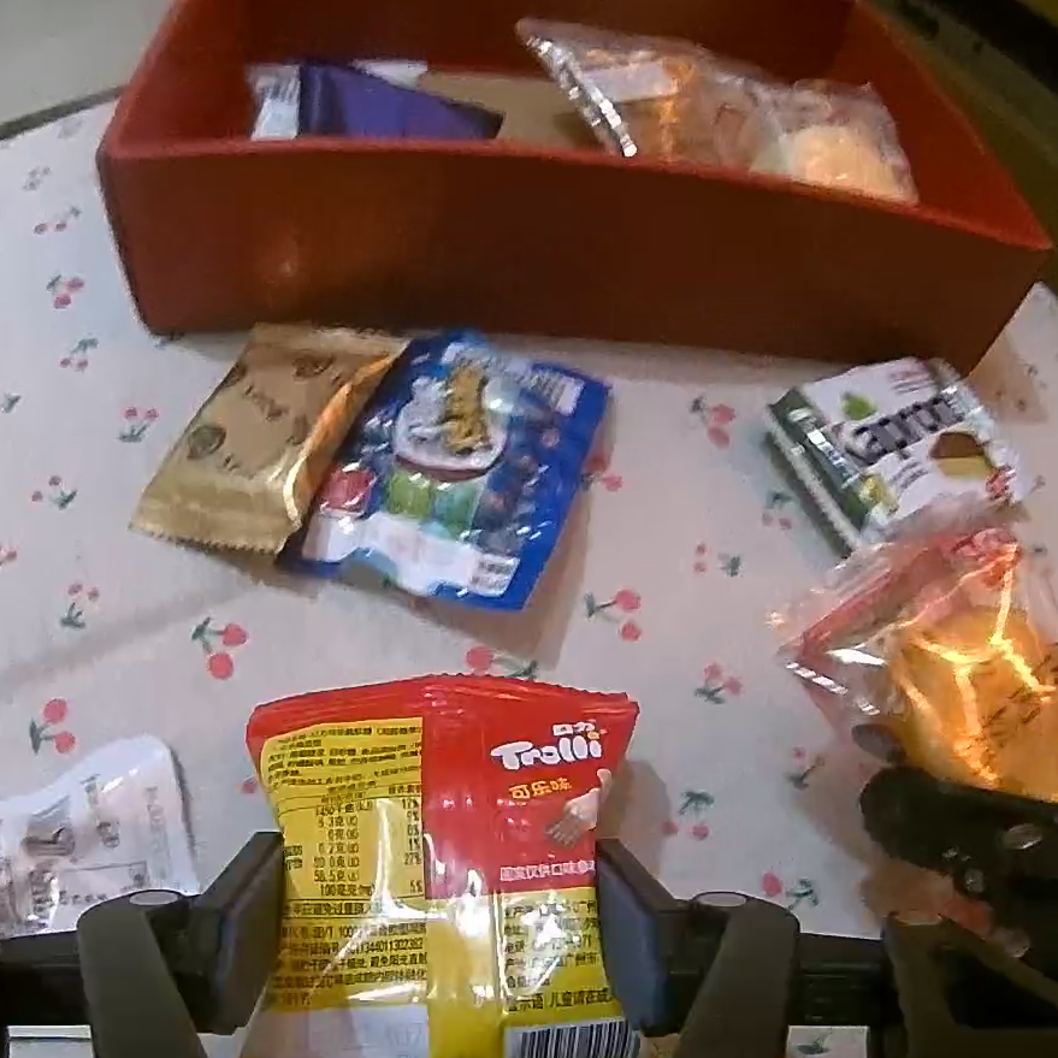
Suppose another picture is butted against this photo's left edge. Is the gold packet seen at 242,472 nearer that shared border than the opposite edge?
=> yes
Would a hand coming straight in from the left edge of the frame pass the blue packet seen at 449,489's horizontal position before reaching the white packet seen at 101,831's?
=> no
Photographed from the same distance, which would take up fewer pixels in the image, the gold packet seen at 242,472 or the red box seen at 389,234?
=> the gold packet
Where would the gold packet seen at 242,472 land, top or bottom, once the image is given a quarter-turn counterclockwise?
=> bottom
